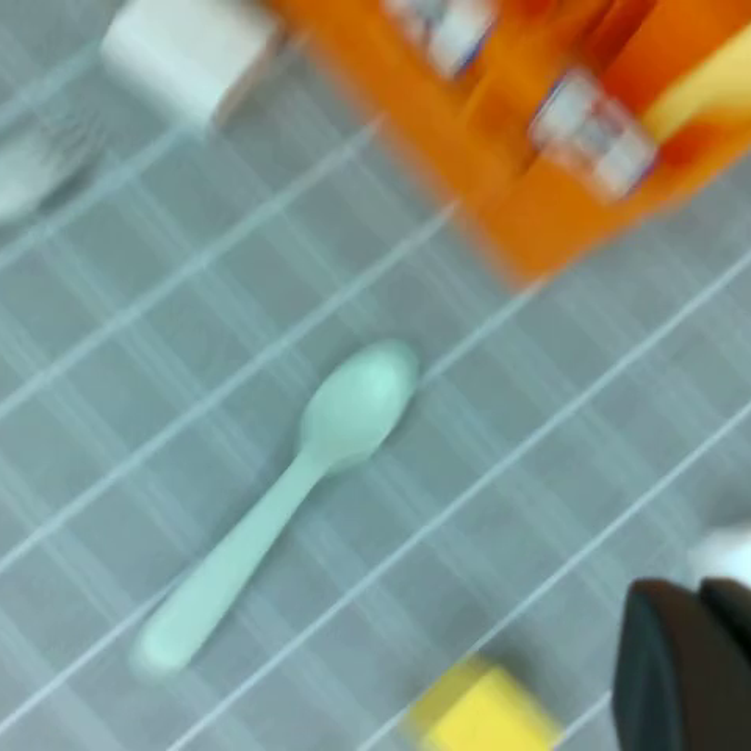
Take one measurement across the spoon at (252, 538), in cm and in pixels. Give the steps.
Real span: about 16.5 cm
Edges: (144, 673), (406, 346)
Span in the image = sqrt((406 - 144)^2 + (673 - 346)^2) = 419 px
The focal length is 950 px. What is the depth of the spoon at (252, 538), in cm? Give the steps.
Depth = focal length * real span / span in the image = 950 * 16.5 / 419 = 37.4 cm
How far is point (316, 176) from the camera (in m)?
0.40
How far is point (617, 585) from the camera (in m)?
0.39
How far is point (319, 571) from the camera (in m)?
0.37
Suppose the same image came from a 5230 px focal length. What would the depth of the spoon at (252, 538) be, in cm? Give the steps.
Depth = focal length * real span / span in the image = 5230 * 16.5 / 419 = 206.0 cm
